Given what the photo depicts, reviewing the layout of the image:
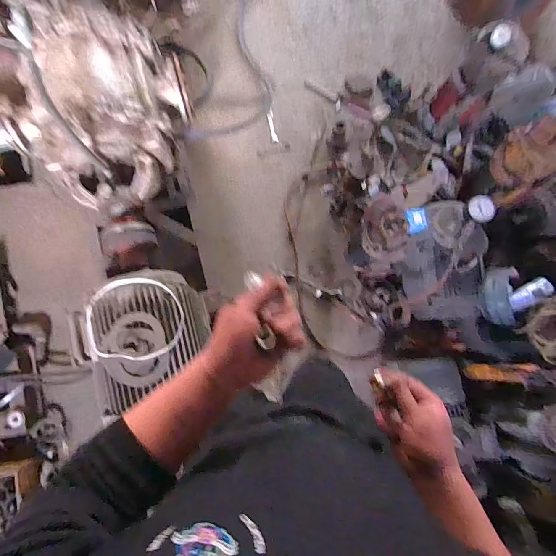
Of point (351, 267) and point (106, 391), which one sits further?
point (351, 267)

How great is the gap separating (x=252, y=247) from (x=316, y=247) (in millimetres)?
314

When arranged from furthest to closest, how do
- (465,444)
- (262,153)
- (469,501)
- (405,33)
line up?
(405,33) > (262,153) > (465,444) > (469,501)

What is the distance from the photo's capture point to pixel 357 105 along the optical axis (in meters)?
1.750

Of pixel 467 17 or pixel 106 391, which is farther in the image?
pixel 467 17

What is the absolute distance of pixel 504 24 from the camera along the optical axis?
1.303m

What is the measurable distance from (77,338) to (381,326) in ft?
4.069

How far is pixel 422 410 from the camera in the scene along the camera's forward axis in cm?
42.6

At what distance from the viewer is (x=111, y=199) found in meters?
1.074

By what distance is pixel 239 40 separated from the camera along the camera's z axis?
182.0cm

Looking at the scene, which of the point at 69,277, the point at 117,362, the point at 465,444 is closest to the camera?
the point at 117,362

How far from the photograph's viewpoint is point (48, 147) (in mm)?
1061

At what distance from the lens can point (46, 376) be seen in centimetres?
133.3

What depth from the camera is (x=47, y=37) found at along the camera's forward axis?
43.40 inches

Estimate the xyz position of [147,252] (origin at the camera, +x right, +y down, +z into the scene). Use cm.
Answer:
(-46.3, -8.7, 111.7)

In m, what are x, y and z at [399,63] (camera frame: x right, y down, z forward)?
(0.622, -1.113, 1.840)

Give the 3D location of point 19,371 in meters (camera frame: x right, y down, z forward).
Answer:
(-1.122, 0.407, 1.289)

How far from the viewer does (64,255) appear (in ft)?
4.744

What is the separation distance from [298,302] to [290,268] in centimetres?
16.9

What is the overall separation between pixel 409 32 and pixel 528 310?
1570 millimetres

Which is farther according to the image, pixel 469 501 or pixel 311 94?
pixel 311 94

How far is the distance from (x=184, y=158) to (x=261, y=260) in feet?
1.986

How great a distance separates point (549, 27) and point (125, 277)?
8.844 ft
